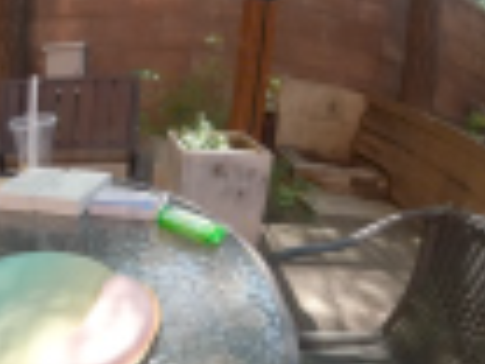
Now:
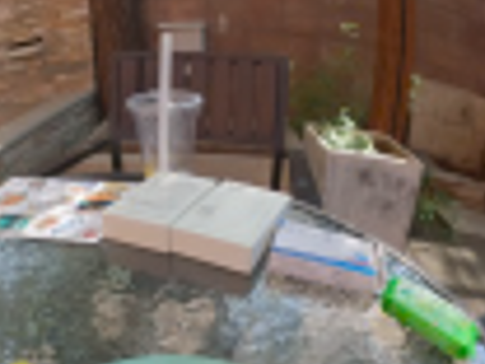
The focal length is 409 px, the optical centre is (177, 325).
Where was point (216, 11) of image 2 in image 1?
[98, 31]
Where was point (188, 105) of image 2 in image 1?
[47, 123]
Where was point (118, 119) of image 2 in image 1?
[3, 137]
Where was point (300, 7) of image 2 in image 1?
[175, 22]
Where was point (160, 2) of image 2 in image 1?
[48, 25]
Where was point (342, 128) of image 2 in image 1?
[200, 131]
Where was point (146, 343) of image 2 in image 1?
[18, 251]
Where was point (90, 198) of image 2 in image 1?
out of view
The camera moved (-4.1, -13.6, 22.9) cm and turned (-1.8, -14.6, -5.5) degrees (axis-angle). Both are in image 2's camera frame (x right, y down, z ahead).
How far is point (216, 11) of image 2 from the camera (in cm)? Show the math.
Match in image 1: (98, 31)
Lens distortion: too large to triangulate
Depth by eye ≈ 238.9 cm
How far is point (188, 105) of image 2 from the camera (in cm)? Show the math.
Match in image 1: (47, 123)
Lens distortion: too large to triangulate
Depth by eye ≈ 42.1 cm
